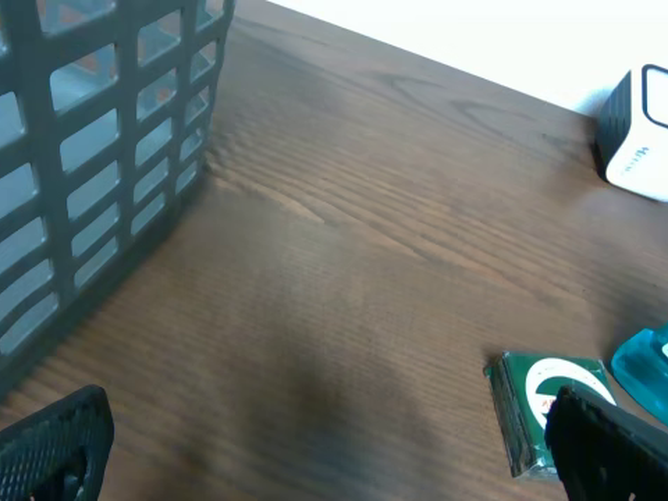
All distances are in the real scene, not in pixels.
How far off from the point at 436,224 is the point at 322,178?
9.6 cm

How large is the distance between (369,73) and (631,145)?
271 millimetres

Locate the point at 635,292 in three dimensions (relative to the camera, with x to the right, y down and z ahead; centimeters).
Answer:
(24.0, 3.4, 36.0)

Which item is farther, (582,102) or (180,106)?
(582,102)

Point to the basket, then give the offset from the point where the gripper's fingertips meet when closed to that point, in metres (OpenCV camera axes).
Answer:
[18, 209], offset (-0.090, -0.046, 0.035)

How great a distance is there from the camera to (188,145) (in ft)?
0.747

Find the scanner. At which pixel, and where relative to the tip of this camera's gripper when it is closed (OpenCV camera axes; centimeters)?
(656, 132), offset (30.7, -14.5, 33.2)

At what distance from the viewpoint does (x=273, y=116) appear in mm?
394

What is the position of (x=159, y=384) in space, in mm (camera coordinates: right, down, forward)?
(-86, 66, 220)

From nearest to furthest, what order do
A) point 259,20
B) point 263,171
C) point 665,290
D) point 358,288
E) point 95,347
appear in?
point 95,347, point 358,288, point 263,171, point 665,290, point 259,20

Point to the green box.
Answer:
(542, 408)

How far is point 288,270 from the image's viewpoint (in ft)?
0.942

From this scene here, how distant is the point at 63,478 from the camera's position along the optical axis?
83 millimetres

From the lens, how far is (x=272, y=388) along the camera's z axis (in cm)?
23.3

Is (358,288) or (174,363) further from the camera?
(358,288)

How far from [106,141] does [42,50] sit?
0.066 metres

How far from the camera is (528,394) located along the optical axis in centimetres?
23.8

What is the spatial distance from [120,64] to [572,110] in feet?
1.897

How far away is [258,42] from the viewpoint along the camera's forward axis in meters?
0.481

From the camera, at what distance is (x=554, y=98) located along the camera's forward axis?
0.566m
